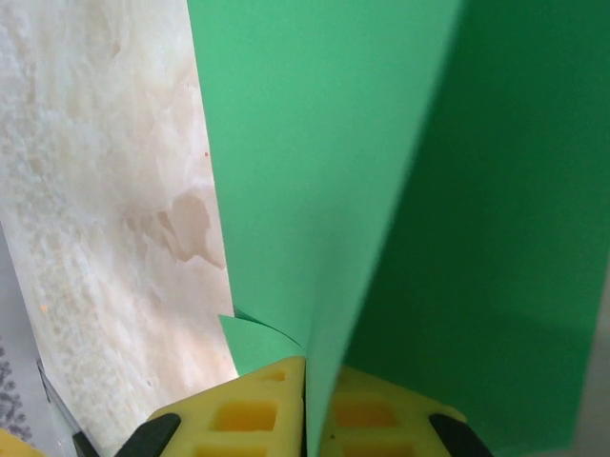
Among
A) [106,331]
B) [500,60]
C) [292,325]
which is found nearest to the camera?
[500,60]

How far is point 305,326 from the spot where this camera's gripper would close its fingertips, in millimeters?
17

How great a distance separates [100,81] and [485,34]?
15.9 cm

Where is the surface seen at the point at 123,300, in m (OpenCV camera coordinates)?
(-0.104, 0.039, 0.212)

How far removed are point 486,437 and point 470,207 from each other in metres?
0.05

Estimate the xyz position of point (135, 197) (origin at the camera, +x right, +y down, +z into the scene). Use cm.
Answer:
(-7.5, -1.5, 16.5)

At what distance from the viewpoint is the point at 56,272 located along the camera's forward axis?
0.32m

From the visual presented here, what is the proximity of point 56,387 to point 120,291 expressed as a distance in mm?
402

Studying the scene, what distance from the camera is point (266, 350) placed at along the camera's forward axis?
0.405ft

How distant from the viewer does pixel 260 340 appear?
0.12m

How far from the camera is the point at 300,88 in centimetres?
8.9

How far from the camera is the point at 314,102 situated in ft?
0.29

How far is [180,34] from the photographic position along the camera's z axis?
0.11m

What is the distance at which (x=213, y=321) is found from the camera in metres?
0.14

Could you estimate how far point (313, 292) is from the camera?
10.2 centimetres

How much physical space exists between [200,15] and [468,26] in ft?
0.25

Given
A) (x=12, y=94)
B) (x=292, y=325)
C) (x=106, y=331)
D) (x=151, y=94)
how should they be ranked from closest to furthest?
1. (x=292, y=325)
2. (x=151, y=94)
3. (x=106, y=331)
4. (x=12, y=94)

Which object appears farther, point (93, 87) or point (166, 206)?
point (93, 87)

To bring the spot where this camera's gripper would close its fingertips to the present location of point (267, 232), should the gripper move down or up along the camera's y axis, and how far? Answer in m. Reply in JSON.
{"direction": "up", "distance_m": 0.035}

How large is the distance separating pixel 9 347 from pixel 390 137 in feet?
2.29

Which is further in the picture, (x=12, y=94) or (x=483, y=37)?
(x=12, y=94)

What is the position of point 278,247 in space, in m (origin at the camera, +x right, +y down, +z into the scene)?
(-0.008, 0.004, 0.107)

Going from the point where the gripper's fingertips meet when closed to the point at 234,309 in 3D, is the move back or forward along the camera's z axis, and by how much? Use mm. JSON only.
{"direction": "forward", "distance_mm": 37}

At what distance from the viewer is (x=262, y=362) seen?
0.413ft

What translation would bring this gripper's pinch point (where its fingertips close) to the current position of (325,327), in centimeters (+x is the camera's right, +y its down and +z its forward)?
(0.5, -0.9, 0.9)

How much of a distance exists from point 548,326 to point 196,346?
132 mm

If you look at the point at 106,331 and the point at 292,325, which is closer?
the point at 292,325
